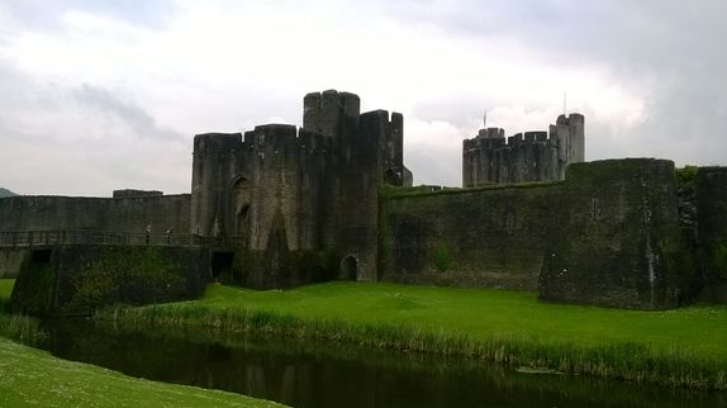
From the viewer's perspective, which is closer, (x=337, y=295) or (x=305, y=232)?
(x=337, y=295)

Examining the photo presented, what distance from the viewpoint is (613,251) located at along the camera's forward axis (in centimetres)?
2791

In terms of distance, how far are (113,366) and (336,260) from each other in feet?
73.8

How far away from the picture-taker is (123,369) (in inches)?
821

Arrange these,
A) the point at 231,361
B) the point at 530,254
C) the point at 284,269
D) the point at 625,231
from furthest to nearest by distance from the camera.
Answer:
1. the point at 284,269
2. the point at 530,254
3. the point at 625,231
4. the point at 231,361

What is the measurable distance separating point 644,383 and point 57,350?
57.5 feet

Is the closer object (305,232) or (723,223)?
(723,223)

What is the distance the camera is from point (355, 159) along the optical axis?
4321 centimetres

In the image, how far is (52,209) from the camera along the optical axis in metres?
52.7

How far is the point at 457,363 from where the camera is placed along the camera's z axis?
21.9 m

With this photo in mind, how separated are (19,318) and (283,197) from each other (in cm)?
1719

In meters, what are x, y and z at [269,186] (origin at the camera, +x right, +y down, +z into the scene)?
(-5.29, -0.96, 41.52)

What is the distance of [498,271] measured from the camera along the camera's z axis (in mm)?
34655

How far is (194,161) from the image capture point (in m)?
45.6

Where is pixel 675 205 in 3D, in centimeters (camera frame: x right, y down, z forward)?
(1173, 7, 2804)

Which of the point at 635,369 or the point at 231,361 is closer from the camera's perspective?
the point at 635,369

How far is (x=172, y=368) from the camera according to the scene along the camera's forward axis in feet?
70.6

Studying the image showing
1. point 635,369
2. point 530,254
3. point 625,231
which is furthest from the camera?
point 530,254

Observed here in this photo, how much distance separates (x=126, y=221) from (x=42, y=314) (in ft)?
66.9

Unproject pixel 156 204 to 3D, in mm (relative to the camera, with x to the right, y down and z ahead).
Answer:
(-14287, 43, 50965)

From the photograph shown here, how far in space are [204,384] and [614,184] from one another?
17.2 m

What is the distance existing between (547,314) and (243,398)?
13.0 meters

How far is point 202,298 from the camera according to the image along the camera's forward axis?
36305mm
